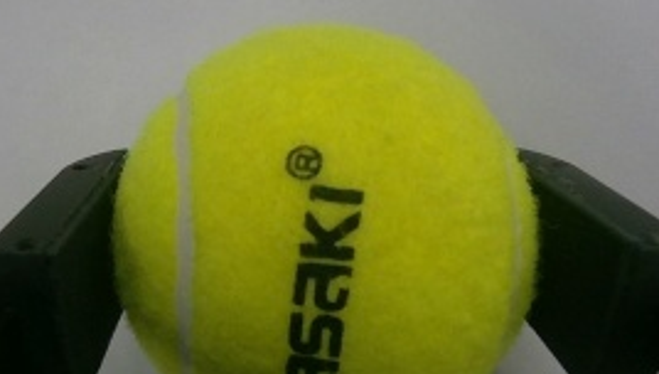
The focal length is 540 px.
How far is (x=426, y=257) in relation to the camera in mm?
69

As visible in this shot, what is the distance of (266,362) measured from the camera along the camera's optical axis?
0.231 ft

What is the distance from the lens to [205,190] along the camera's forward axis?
2.70 inches

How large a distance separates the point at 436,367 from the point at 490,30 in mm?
100

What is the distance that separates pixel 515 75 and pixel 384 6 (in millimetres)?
38

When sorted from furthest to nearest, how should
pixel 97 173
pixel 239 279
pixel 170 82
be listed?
pixel 170 82 → pixel 97 173 → pixel 239 279

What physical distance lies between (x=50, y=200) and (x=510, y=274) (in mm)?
69

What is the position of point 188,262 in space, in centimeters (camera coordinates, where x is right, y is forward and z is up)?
(-1.9, 6.9, -1.0)

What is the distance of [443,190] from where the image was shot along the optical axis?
0.070 m

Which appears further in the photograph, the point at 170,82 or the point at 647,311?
the point at 170,82

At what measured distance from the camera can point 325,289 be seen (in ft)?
0.223

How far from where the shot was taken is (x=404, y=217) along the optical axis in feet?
0.225

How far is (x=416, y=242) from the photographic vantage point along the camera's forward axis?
69 mm

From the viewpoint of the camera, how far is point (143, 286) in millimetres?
73

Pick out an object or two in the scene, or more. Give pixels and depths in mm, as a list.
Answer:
- tennis ball [325,234]: 67 mm

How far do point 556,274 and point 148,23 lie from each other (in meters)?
0.118

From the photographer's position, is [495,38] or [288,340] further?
[495,38]

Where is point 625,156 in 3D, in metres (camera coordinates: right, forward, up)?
(0.069, 0.132, 0.007)
